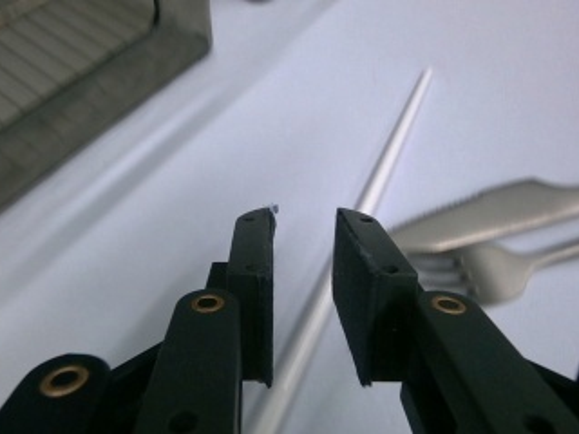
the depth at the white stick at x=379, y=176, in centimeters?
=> Close to 17.5 centimeters.
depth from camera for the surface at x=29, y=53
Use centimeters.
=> It's 18.8 centimeters away.
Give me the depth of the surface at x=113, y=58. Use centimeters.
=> 15.2 centimeters, roughly.
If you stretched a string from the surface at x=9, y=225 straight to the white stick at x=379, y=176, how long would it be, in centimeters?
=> The distance is about 15.4 centimeters.
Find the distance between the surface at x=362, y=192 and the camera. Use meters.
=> 0.171 meters, roughly.
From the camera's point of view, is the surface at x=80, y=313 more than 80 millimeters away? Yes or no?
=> yes
